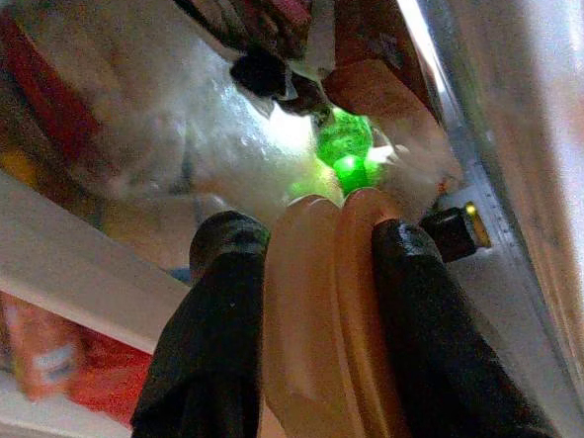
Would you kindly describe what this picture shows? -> A grainy, dim view shows two dark gripper fingers around a long orange-tan object, reaching toward a cluttered space with clear plastic, a bright green item and white shelf-like edges.
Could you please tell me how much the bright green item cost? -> I'm sorry, but I can't tell its price from a photo.
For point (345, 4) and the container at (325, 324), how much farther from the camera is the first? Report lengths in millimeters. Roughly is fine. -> 280
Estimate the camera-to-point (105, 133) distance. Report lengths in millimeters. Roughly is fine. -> 349
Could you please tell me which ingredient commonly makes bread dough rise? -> Yeast
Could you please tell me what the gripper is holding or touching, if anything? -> Possibly a long, smooth orange-tan object
